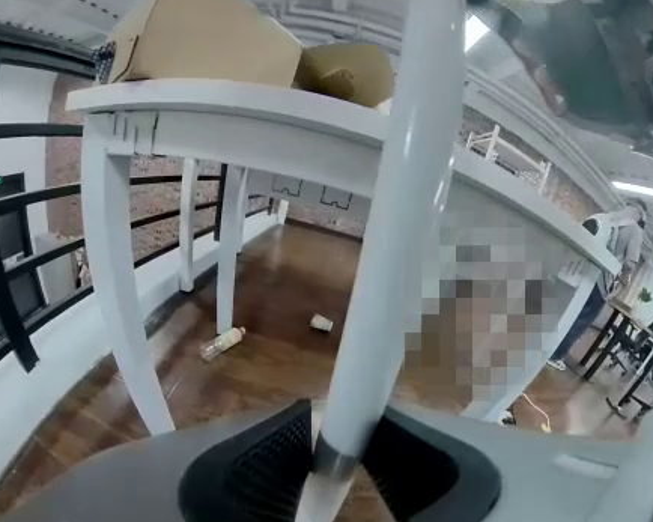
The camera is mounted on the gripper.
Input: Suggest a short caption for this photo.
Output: Robot gripper beside a white table
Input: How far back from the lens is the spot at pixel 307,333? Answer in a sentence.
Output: Its depth is about 1.088 meters.
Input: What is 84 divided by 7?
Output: 12
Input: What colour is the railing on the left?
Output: Black
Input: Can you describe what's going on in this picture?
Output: A gripper camera looks beneath a white table in a large indoor space, with a bottle and a small white item lying on the floor, a railing to the left and a person standing off to the right.
